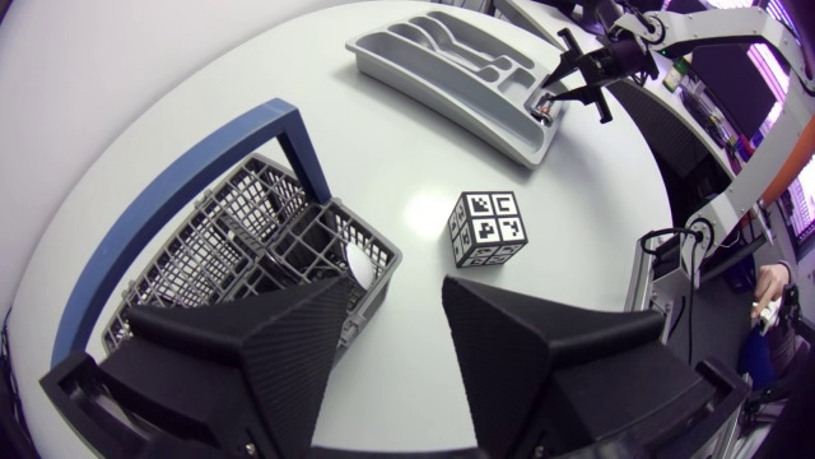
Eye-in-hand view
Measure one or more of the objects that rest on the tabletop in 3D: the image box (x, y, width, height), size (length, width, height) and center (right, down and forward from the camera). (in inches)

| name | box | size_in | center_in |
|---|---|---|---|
| black and white marker cube | [448, 191, 79, 77] | [2.5, 2.5, 2.4] | [3.1, 0.2, 11.8] |

